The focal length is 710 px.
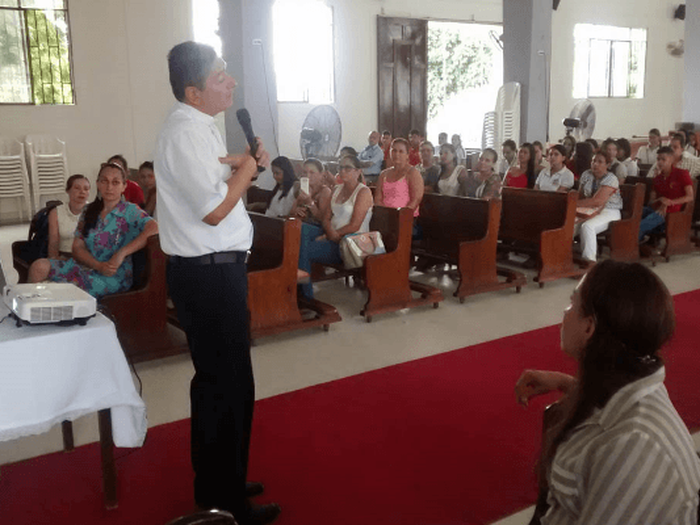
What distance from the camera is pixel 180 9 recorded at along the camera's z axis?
10038mm

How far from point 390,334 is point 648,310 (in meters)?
3.29

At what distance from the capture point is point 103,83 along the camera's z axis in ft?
31.5

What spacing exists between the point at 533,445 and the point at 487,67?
12.9 m

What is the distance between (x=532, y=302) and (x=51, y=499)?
3.51 metres

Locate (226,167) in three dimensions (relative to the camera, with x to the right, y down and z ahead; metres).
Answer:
(-0.38, -0.29, 2.18)

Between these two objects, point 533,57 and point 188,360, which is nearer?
point 188,360

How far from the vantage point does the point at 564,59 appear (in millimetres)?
14871

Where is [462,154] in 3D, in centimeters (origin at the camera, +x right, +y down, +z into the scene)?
(163, -156, 1025)

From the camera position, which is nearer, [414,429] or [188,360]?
[414,429]

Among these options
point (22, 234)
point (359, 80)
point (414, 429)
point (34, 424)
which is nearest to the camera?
point (34, 424)

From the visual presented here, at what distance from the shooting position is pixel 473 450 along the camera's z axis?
9.24 feet

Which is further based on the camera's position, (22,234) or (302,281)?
(22,234)

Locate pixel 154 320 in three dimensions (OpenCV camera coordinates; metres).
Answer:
(-1.08, 0.32, 3.95)

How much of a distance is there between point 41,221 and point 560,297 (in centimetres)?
360

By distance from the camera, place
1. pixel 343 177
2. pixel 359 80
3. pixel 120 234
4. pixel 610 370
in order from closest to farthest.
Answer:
pixel 610 370
pixel 120 234
pixel 343 177
pixel 359 80

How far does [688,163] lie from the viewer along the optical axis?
730cm

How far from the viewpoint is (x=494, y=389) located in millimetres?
3455

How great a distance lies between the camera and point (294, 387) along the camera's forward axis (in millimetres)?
3530

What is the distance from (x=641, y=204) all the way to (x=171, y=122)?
4.99 m

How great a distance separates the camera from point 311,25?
12.0 metres

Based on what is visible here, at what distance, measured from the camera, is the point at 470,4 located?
1349 cm

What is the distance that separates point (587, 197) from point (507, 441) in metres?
3.78
